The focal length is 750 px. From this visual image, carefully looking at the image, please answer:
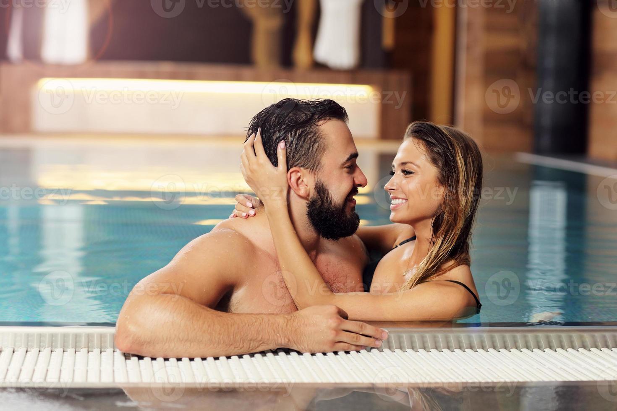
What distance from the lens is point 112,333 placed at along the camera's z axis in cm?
204

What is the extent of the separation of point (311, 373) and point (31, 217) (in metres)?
3.88

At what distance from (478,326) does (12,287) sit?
220cm

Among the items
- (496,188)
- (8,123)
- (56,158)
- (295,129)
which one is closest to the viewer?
(295,129)

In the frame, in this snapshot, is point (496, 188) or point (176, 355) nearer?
point (176, 355)

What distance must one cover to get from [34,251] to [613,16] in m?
8.43

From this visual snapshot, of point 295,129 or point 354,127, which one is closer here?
point 295,129

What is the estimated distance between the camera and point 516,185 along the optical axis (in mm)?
7336

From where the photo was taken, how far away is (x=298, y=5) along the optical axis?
14.4m

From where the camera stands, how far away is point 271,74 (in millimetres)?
13367

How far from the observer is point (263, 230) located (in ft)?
7.54

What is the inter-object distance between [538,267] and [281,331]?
2.41m

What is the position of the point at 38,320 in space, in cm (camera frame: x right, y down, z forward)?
(-105, 45, 294)

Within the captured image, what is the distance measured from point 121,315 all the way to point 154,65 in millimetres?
11758

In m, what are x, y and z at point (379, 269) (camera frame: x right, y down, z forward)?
(0.25, 0.23, 2.71)

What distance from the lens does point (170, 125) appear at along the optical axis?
13.3 m

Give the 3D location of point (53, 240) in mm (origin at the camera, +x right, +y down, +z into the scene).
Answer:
(-1497, 208, 4430)

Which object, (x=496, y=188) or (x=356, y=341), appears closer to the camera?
(x=356, y=341)

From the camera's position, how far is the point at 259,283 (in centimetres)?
222

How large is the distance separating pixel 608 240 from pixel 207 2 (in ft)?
39.8

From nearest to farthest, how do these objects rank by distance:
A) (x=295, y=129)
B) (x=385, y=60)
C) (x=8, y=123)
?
(x=295, y=129)
(x=8, y=123)
(x=385, y=60)

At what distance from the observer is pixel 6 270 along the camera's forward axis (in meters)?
3.73

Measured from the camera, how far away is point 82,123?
13086 mm
